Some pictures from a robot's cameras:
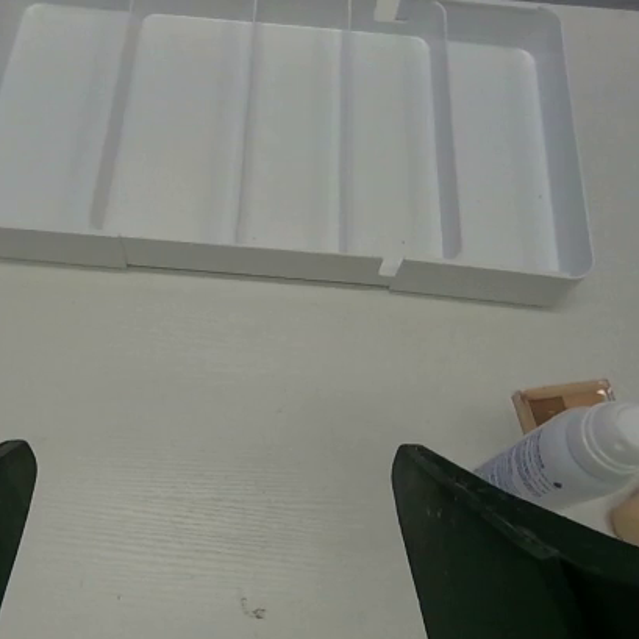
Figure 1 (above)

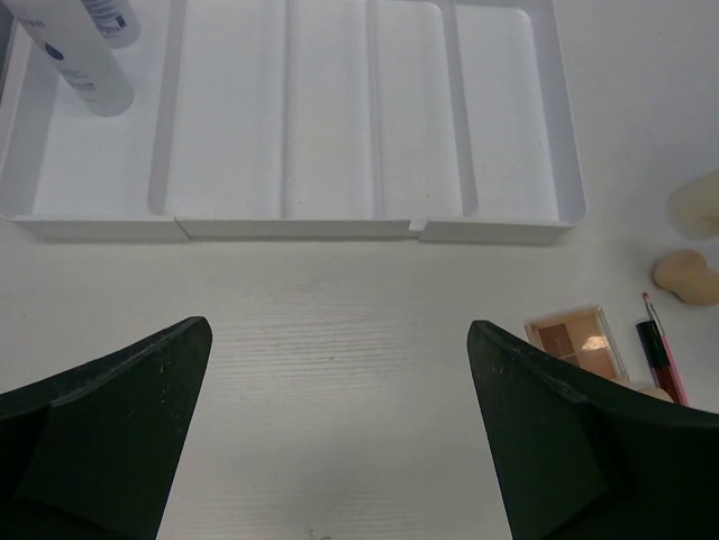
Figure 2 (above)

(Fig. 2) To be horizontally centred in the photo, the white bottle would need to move right.
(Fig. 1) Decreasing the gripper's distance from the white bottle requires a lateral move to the right.
